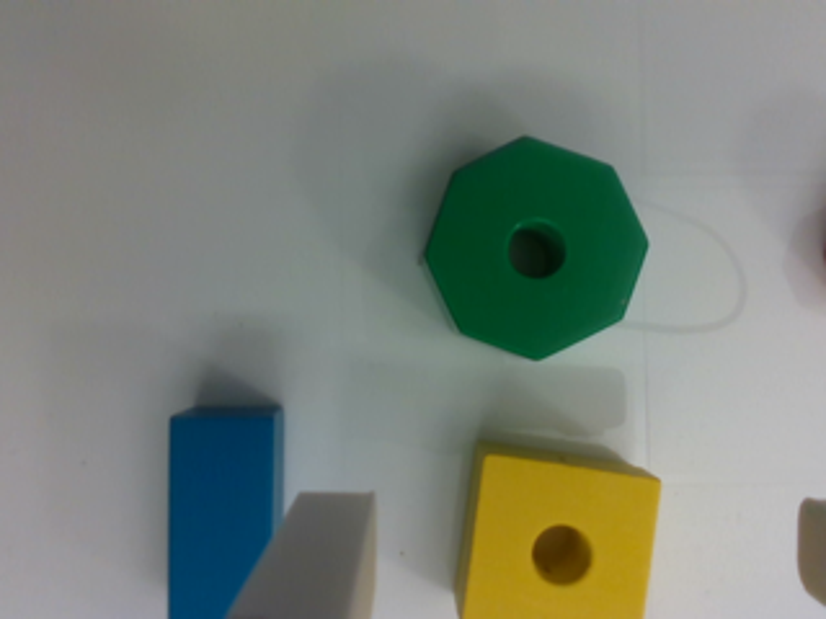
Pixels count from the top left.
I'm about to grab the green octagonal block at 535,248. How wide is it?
0.059 m.
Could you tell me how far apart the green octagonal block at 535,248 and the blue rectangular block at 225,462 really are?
0.114 m.
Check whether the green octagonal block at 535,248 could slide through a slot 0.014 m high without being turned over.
Nope.
